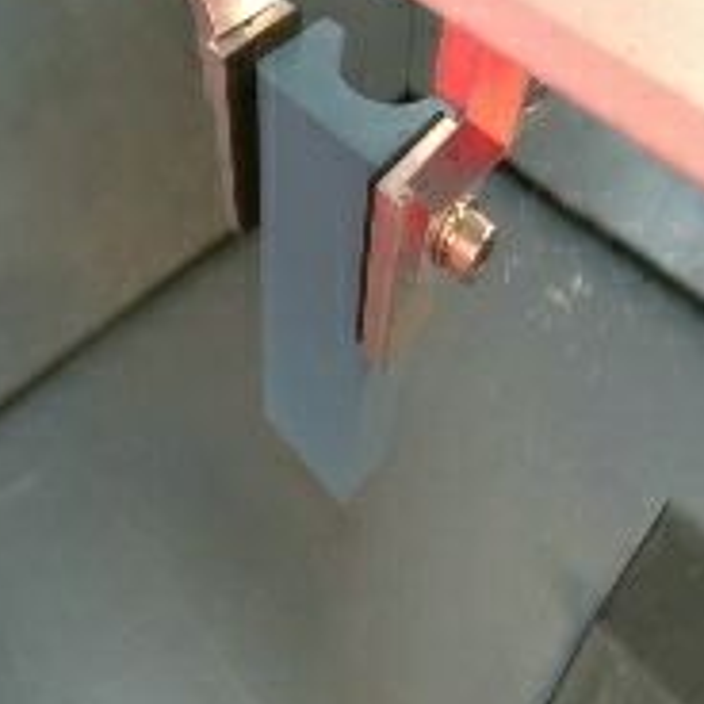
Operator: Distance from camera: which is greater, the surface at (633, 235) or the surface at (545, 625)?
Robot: My answer is the surface at (633, 235).
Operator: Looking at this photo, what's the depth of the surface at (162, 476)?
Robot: 23.3cm from the camera.
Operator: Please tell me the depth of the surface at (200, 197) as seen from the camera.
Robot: I'd estimate 28.6cm.
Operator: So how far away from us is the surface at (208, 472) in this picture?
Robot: 23.6cm from the camera.
